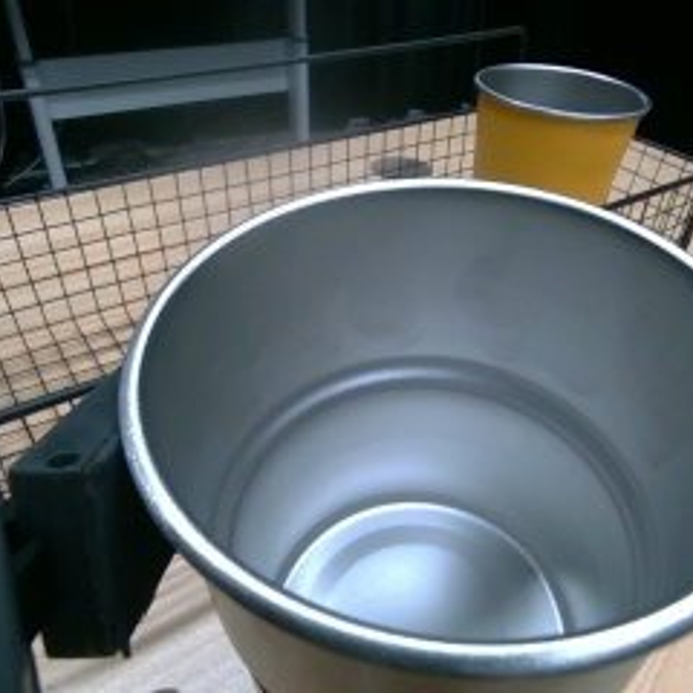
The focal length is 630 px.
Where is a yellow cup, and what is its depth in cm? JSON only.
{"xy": [558, 114], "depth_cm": 27.4}
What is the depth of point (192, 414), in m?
0.083
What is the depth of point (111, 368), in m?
0.300
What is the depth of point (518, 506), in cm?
11.7
